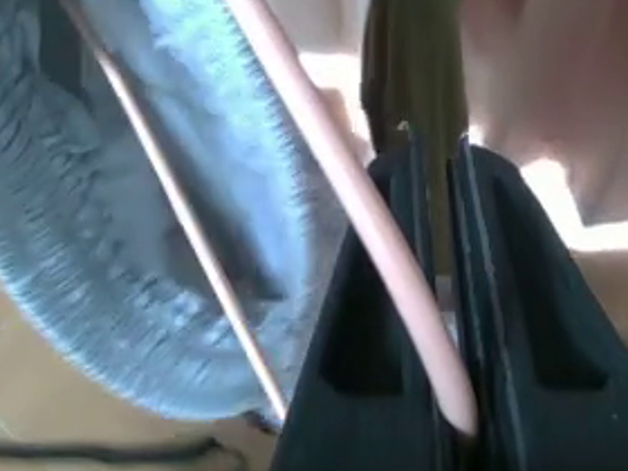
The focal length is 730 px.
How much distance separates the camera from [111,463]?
110.7 centimetres

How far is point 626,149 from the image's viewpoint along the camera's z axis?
3.095 ft

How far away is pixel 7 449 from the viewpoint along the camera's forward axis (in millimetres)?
1130

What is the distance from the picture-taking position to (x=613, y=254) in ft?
3.687

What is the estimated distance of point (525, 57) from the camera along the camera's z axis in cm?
91.3

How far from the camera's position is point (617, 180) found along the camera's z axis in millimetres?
1011

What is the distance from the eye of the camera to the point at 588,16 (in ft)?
2.601
